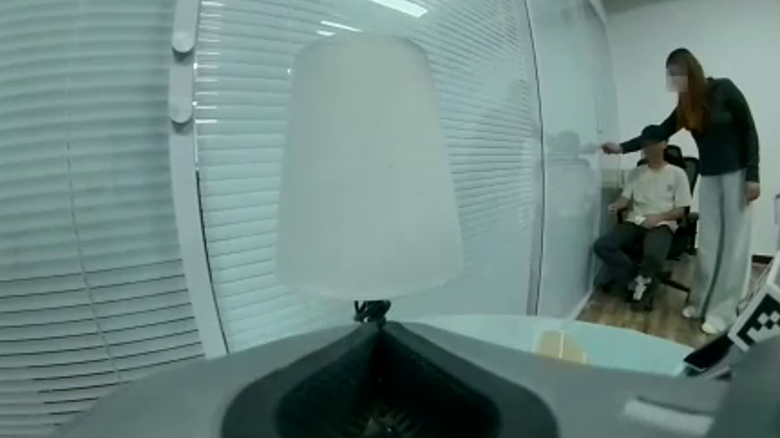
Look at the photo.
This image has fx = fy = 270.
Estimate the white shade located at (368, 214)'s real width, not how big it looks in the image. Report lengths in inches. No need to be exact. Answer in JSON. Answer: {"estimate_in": 4}
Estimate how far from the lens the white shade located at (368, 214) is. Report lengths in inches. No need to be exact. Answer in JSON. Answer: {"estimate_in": 6}
